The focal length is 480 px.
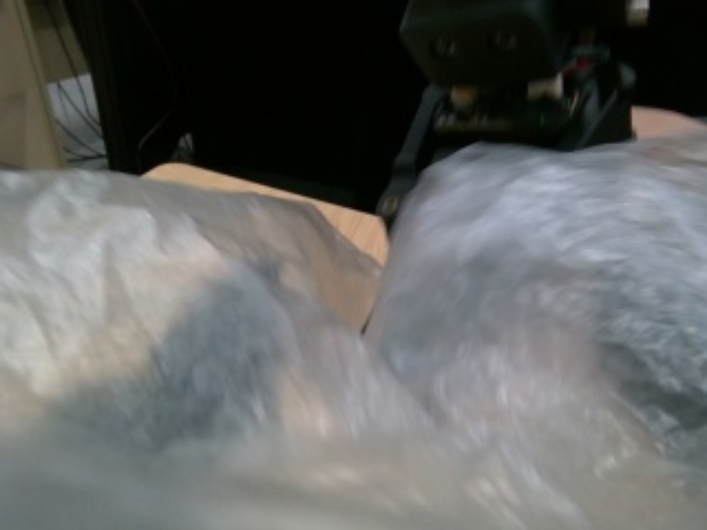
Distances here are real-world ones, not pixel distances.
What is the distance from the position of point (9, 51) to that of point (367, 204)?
1.22m

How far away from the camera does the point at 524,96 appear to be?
0.500 feet

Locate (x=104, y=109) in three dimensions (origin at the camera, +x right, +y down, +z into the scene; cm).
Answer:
(-70.3, -44.4, 142.5)

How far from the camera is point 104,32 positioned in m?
1.29

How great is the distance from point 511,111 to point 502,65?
0.049 ft

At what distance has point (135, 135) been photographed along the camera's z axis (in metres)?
1.50

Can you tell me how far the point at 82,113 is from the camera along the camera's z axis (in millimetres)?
1872

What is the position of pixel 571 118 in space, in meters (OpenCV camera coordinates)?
(0.069, -0.046, 0.146)

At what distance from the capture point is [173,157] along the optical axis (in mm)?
1665

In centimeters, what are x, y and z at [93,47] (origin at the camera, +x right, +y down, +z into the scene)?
(-68.0, -57.4, 132.1)

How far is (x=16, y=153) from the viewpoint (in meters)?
1.81

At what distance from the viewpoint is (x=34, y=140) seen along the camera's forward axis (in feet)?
5.73

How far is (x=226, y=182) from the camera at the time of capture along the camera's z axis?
1.982ft

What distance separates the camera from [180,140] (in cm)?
167.1
